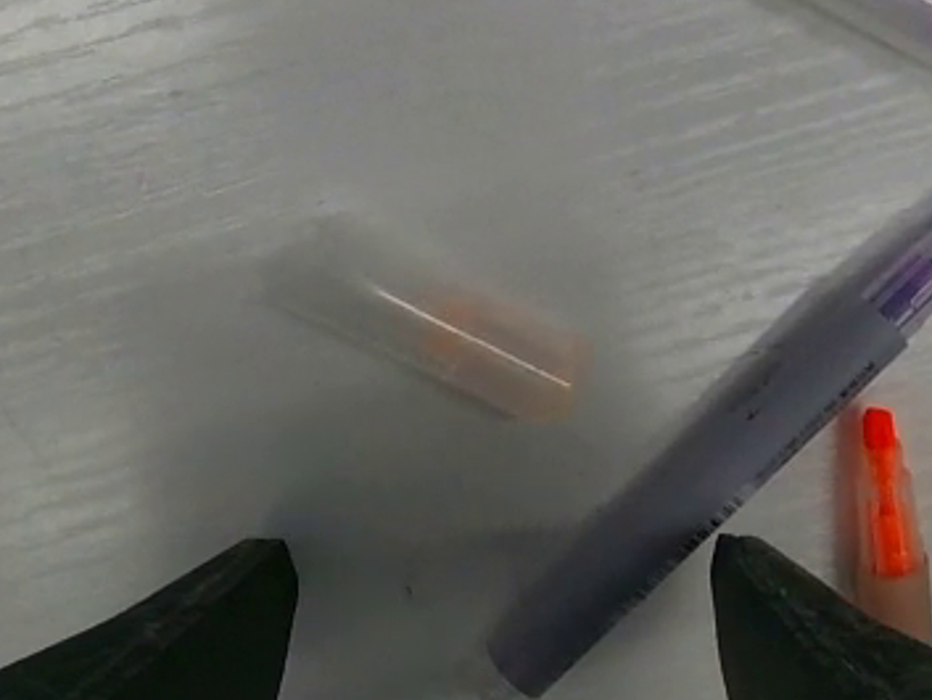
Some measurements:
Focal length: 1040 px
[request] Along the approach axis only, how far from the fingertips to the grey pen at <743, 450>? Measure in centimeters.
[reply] 1.3 cm
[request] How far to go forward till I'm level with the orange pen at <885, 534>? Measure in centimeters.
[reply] 0.8 cm
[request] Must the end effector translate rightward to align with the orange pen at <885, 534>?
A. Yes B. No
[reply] A. Yes
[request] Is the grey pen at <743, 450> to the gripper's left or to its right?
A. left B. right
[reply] B. right
